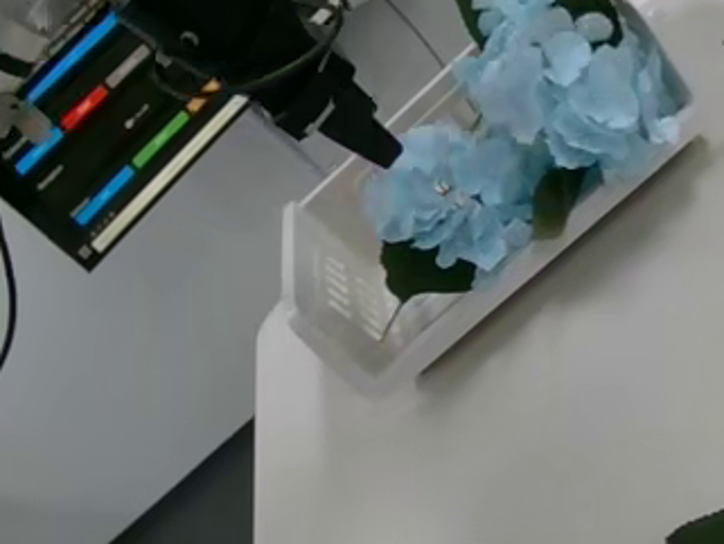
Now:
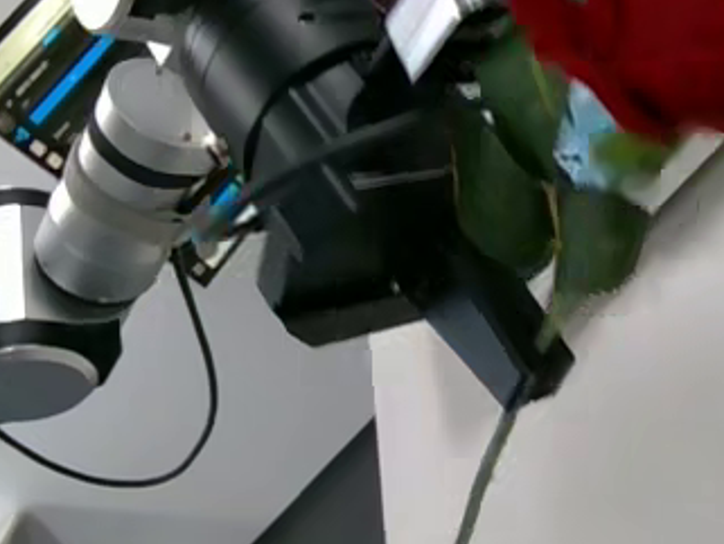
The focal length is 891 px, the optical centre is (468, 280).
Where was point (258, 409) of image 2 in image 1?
[136, 397]
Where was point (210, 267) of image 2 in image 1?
[97, 250]
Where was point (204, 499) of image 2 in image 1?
[70, 487]
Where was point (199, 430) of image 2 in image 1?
[72, 414]
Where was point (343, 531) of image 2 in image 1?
[216, 529]
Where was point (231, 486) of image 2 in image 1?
[101, 475]
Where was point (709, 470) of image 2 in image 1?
[582, 532]
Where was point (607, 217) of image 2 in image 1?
moved
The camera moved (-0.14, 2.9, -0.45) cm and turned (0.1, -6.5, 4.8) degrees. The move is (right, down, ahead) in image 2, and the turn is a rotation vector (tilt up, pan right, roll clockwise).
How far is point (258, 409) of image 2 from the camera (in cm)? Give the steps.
In image 1: (136, 397)
Lens distortion: small
With the camera's turn undone = (136, 397) rotated by (-0.1, 6.5, -4.8) degrees = (257, 417)
Parallax in y = 417 − 409 = 8 px, too small to triangulate
Estimated depth ≈ 288.3 cm
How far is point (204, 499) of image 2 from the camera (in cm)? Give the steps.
In image 1: (70, 487)
Lens distortion: small
With the camera's turn undone = (70, 487) rotated by (-0.1, 6.5, -4.8) degrees = (203, 507)
Parallax in y = 507 − 499 = 8 px, too small to triangulate
Estimated depth ≈ 298.4 cm
